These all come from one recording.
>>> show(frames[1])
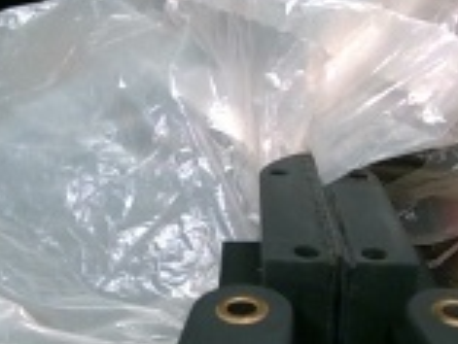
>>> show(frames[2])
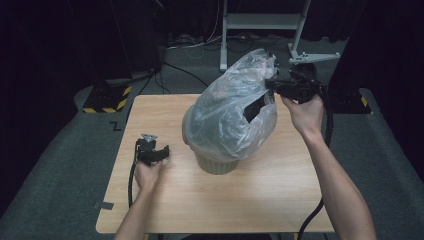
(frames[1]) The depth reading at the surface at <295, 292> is 80 millimeters.
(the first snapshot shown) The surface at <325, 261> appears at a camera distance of 79 millimeters.
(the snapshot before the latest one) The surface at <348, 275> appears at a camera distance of 78 millimeters.
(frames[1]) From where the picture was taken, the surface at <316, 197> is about 96 millimeters away.
